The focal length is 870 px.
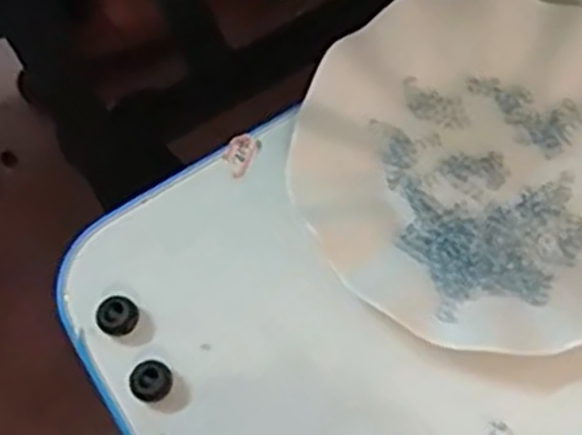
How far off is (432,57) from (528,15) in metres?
0.054

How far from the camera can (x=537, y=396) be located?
15.05 inches

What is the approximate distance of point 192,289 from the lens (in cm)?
40.5

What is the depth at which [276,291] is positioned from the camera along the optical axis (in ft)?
1.318

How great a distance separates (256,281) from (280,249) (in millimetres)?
19

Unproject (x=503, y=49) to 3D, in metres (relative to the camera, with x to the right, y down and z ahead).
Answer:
(0.108, -0.086, 0.438)

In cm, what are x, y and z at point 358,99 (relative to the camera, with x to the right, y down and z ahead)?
(3.3, -5.8, 42.5)

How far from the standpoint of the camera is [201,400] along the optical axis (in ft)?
1.272

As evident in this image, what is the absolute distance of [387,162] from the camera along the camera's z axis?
0.420 meters

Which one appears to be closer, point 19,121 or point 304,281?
point 304,281

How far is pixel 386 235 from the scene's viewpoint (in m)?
0.400

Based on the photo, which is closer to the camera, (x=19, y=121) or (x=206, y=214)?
(x=206, y=214)

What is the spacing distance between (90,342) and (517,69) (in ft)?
0.807

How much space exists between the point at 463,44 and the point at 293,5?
191mm

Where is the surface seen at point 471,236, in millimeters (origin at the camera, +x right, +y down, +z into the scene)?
(84, 9, 402)

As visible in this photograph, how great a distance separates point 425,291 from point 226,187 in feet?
0.362

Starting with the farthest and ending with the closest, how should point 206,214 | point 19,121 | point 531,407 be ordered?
point 19,121 → point 206,214 → point 531,407

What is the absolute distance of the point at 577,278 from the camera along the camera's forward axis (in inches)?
15.31

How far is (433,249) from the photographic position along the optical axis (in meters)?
0.398

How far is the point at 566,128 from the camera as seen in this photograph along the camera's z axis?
0.423 m

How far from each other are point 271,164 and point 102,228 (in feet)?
0.282

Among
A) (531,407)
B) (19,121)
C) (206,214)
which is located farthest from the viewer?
(19,121)
